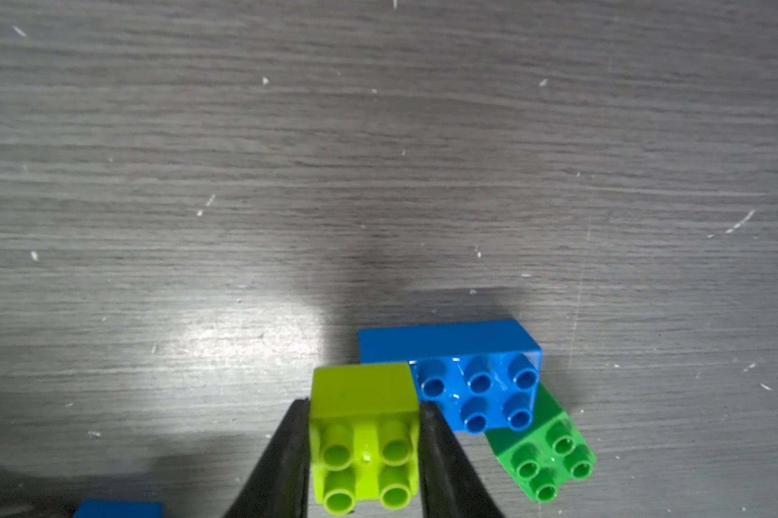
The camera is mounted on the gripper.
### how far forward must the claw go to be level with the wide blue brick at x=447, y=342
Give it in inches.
1.0 inches

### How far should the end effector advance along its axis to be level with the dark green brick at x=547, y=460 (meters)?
0.014 meters

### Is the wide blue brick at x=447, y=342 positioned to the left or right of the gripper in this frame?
right

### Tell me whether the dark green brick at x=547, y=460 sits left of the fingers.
no

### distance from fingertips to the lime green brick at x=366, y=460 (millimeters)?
11 millimeters

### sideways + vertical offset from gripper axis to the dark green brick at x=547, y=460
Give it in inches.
right 2.6 inches and down 1.7 inches

